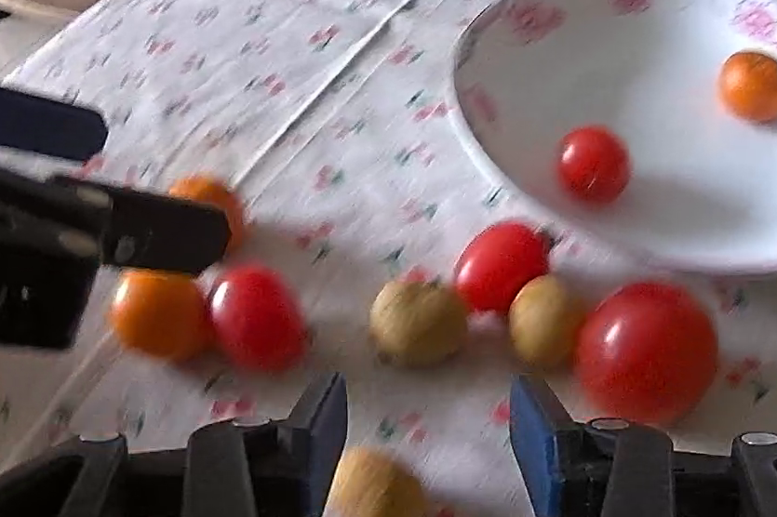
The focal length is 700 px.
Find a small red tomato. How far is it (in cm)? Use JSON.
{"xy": [252, 307], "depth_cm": 20.7}
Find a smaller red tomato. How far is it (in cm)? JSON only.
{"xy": [594, 156], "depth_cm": 23.3}
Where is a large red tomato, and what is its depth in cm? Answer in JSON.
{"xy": [645, 349], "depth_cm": 17.8}
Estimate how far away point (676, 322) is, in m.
0.18
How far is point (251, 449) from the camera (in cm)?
9.5
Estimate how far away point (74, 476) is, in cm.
7.7
